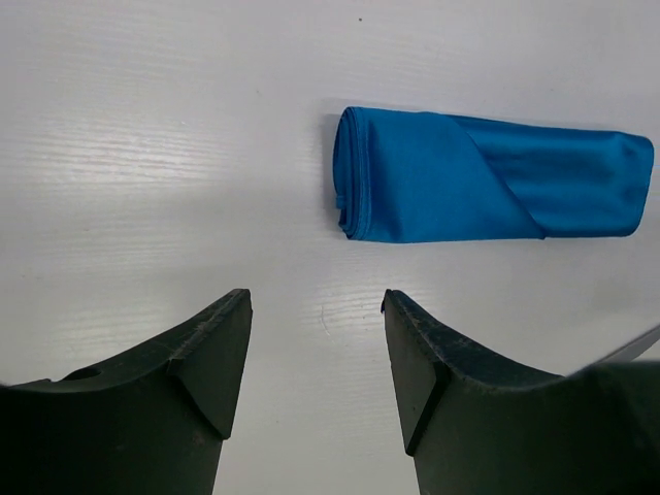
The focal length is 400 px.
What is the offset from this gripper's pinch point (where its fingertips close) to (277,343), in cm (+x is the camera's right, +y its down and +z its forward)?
(-3.2, 4.7, 13.1)

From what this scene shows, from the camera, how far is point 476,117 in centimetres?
29.6

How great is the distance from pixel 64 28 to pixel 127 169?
0.263ft

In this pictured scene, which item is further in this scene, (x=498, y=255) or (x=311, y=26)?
(x=498, y=255)

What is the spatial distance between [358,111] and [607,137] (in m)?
0.201

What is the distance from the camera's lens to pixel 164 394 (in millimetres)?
74

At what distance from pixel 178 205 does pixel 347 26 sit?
0.520ft

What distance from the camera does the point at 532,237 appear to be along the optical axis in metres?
0.308

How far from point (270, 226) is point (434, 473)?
205 mm

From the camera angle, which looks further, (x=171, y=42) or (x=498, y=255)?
(x=498, y=255)

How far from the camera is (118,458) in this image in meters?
0.061

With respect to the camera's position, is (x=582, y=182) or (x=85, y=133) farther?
(x=582, y=182)

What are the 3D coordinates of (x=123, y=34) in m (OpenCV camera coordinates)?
(-0.120, -0.125, 0.227)

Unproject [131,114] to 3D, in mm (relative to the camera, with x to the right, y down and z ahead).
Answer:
(-118, -81, 235)

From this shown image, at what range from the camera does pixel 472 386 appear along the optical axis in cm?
6.0

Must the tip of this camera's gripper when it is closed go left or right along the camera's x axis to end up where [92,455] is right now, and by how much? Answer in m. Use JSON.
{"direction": "left", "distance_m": 0.028}

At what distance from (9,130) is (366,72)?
0.213 m

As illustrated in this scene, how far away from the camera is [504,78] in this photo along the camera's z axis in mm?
298

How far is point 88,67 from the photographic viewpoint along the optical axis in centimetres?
22.5

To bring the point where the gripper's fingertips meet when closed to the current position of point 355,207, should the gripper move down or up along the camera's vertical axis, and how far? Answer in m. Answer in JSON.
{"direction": "up", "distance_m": 0.045}

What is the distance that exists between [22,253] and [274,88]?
17.8 centimetres

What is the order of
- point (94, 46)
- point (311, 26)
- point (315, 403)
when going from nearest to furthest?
1. point (94, 46)
2. point (311, 26)
3. point (315, 403)

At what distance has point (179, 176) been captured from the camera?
0.247 meters

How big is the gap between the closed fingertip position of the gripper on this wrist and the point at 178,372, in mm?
73

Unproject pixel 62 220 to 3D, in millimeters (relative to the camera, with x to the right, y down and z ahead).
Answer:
(-158, -19, 233)

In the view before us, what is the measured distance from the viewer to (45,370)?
24.1 cm

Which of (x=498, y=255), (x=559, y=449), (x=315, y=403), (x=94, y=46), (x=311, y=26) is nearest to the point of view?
(x=559, y=449)
